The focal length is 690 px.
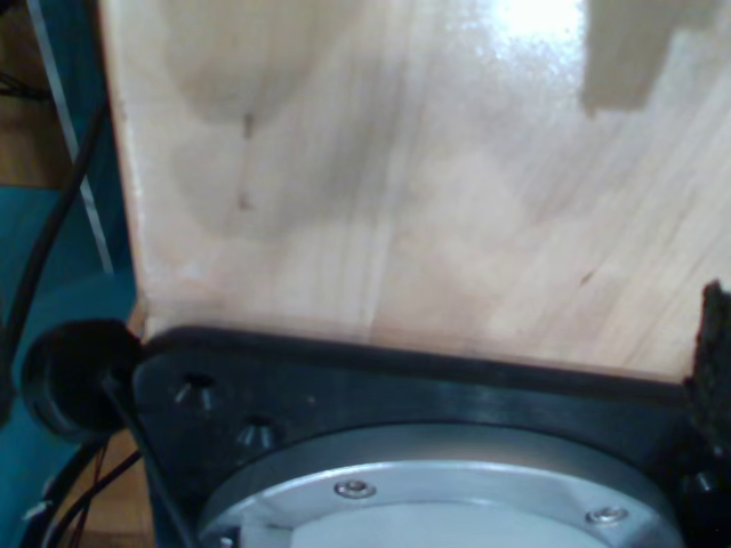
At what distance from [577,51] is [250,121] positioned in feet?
0.143

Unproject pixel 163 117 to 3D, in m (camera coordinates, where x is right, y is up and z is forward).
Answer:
(-0.027, 0.022, 0.096)

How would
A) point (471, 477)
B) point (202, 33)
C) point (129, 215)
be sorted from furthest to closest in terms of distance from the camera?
point (471, 477) → point (129, 215) → point (202, 33)

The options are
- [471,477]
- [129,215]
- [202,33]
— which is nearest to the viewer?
[202,33]

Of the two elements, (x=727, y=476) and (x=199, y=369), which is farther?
(x=727, y=476)

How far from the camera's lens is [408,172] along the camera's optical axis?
10.1cm

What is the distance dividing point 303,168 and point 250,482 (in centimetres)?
7.4

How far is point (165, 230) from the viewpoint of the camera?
4.34 inches

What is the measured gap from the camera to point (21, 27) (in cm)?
79.2

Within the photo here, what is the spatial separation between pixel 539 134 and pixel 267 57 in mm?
38

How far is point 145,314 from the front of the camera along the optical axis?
124 millimetres

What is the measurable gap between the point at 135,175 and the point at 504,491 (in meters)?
0.094

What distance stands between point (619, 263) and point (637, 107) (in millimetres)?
28

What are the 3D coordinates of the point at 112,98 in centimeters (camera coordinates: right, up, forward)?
(-3.4, 2.5, 9.6)

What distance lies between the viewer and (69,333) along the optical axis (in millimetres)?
136

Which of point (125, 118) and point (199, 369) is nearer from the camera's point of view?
point (125, 118)

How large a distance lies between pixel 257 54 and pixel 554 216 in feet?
0.162

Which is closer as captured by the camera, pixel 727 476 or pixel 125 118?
pixel 125 118

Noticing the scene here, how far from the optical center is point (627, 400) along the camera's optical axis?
12.9cm

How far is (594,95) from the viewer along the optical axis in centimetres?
9.2

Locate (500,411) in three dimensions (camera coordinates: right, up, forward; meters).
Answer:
(0.026, -0.025, 0.133)

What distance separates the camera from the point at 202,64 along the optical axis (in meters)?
0.091

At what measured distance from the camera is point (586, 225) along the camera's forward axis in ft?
0.350
